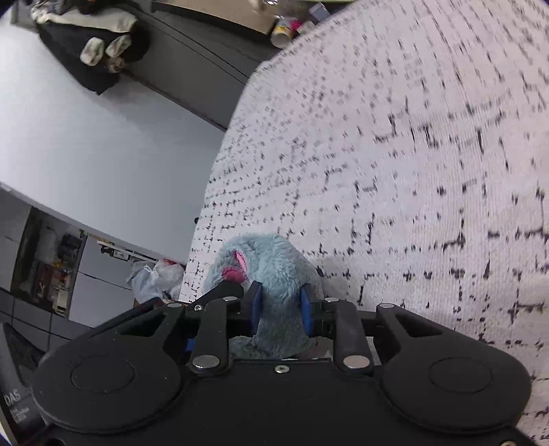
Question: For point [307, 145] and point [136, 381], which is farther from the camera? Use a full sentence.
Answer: Between point [307, 145] and point [136, 381], the one lying at greater depth is point [307, 145].

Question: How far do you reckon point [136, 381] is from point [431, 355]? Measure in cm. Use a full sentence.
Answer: The vector from point [136, 381] to point [431, 355] has a length of 7.2 cm.

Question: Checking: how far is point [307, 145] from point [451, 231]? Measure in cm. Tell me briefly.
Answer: The Euclidean distance from point [307, 145] to point [451, 231] measures 20.9 cm.

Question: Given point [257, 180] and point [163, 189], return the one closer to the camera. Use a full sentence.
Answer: When point [257, 180] and point [163, 189] are compared by distance to the camera, the closer is point [257, 180].

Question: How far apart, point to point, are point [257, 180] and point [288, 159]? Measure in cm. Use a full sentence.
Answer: Taking depth into account, point [257, 180] and point [288, 159] are 7.3 cm apart.

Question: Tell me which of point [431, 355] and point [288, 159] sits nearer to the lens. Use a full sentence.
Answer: Of point [288, 159] and point [431, 355], the one nearer the lens is point [431, 355].

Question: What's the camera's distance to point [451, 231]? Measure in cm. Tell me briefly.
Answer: Measured from the camera, point [451, 231] is 14.3 cm away.

